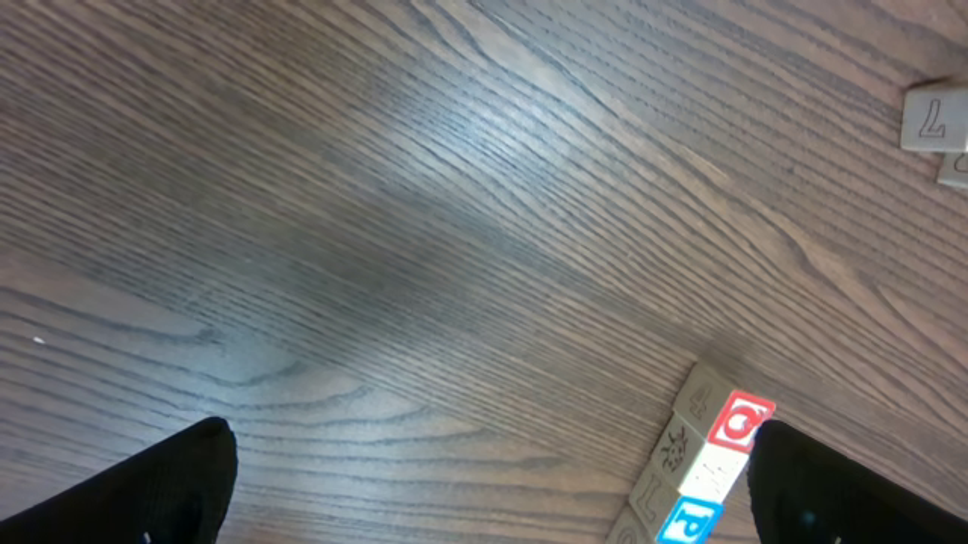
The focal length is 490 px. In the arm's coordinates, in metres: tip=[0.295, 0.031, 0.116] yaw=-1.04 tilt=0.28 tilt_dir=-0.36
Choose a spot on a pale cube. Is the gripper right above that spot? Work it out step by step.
Pale cube: pixel (936, 117)
Where the gripper would land: (420, 271)
Offset right in the image ≈ 0.241 m
Offset up in the image ≈ 0.067 m
Image right, in the arm's axes = (cos(yaw), sin(yaw)) = (cos(-1.04), sin(-1.04)) = (0.506, -0.862)
Image up, in the arm's axes = (-sin(yaw), cos(yaw)) = (0.862, 0.506)
Move = offset right × image right + offset up × image up = 0.241 × (0.506, -0.862) + 0.067 × (0.862, 0.506) = (0.180, -0.174) m
Target = tip + move = (0.295, 0.031) + (0.180, -0.174) = (0.475, -0.143) m
Distance to move = √(0.180² + (-0.174)²) = 0.250 m
Lined up (within 0.02 m)? 0.250 ≥ 0.02, so no
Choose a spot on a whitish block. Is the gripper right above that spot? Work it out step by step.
Whitish block: pixel (711, 472)
Where the gripper would land: (420, 271)
Offset right in the image ≈ 0.139 m
Offset up in the image ≈ -0.103 m
Image right, in the arm's axes = (cos(yaw), sin(yaw)) = (cos(-1.04), sin(-1.04)) = (0.506, -0.862)
Image up, in the arm's axes = (-sin(yaw), cos(yaw)) = (0.862, 0.506)
Move = offset right × image right + offset up × image up = 0.139 × (0.506, -0.862) + (-0.103) × (0.862, 0.506) = (-0.018, -0.172) m
Target = tip + move = (0.295, 0.031) + (-0.018, -0.172) = (0.277, -0.141) m
Distance to move = √((-0.018)² + (-0.172)²) = 0.173 m
Lined up (within 0.02 m)? 0.173 ≥ 0.02, so no
